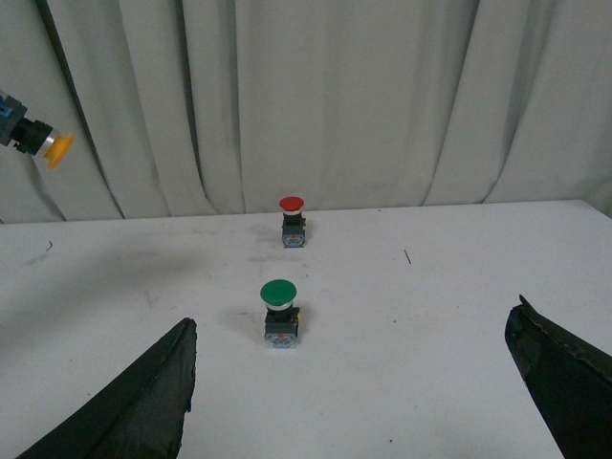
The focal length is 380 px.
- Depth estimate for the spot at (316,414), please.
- 363 mm
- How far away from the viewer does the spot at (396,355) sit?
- 421 mm
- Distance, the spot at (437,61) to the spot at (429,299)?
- 355 mm
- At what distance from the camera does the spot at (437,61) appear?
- 570 mm
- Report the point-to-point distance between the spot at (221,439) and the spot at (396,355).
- 200 mm
